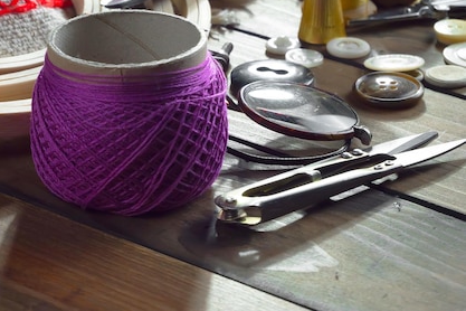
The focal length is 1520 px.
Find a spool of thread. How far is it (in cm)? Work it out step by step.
Location: (129, 113)
Edges: (122, 214), (135, 10)
Size in pixels = √((135 - 122)² + (214 - 10)²) = 204 px
Actual size ≈ 7.1 cm
Distance from the camera = focal length · actual size / size in pixels = 1520 · 7.1 / 204 = 52.9 cm
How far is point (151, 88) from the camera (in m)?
0.51
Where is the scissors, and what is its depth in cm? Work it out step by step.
Location: (324, 178)
Edges: (219, 214), (465, 140)
Size in pixels = √((465 - 219)² + (214 - 140)²) = 257 px
Actual size ≈ 9.1 cm
Distance from the camera = focal length · actual size / size in pixels = 1520 · 9.1 / 257 = 53.8 cm
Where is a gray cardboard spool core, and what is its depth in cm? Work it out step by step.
Location: (126, 44)
Edges: (48, 45), (206, 41)
Size in pixels = √((206 - 48)² + (45 - 41)²) = 158 px
Actual size ≈ 5.8 cm
Distance from the camera = focal length · actual size / size in pixels = 1520 · 5.8 / 158 = 55.8 cm
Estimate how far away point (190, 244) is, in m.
0.53
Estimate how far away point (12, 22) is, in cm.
62.2
